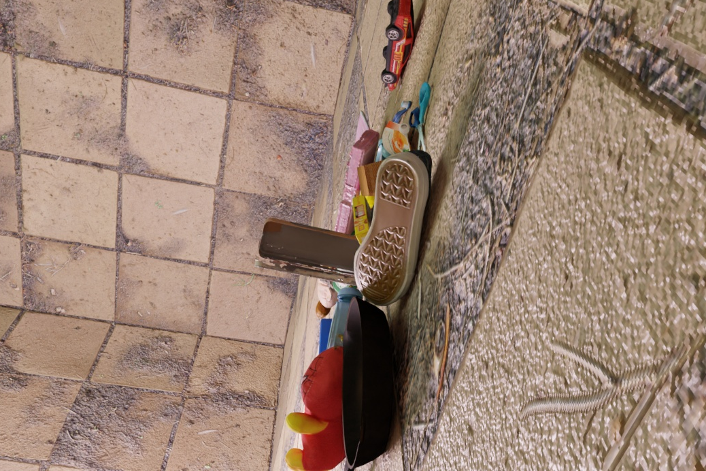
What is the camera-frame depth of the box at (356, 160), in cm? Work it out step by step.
Edges: (365, 120), (338, 232)
Actual span across the line of sight ≈ 24.6 cm
Span in the image = √((365 - 338)² + (232 - 120)²) = 115 px
Focal length ≈ 620 px
Depth = focal length × actual span / span in the image = 620 × 24.6 / 115 = 132.6 cm
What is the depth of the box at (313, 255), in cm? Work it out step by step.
Edges: (259, 241), (353, 259)
Actual span across the line of sight ≈ 17.4 cm
Span in the image = √((353 - 259)² + (259 - 241)²) = 96 px
Depth = focal length × actual span / span in the image = 620 × 17.4 / 96 = 112.4 cm
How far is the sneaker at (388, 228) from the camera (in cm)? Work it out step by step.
Edges: (406, 151), (376, 305)
Actual span across the line of sight ≈ 21.0 cm
Span in the image = √((406 - 376)² + (305 - 151)²) = 157 px
Depth = focal length × actual span / span in the image = 620 × 21.0 / 157 = 82.9 cm
